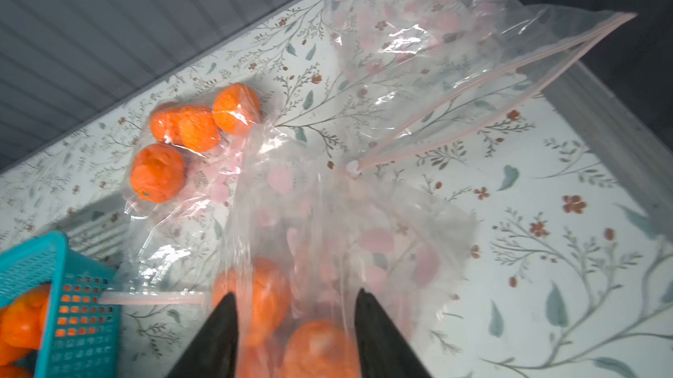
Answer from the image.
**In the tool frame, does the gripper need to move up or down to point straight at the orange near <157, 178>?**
down

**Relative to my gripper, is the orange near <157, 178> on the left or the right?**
left

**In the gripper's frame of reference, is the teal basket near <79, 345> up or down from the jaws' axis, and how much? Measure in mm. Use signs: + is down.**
228

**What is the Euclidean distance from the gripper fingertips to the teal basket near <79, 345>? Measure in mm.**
359

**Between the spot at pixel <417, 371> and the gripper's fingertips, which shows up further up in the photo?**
the gripper's fingertips

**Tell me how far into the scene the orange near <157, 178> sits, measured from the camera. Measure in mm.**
371

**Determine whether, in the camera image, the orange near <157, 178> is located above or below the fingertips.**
above

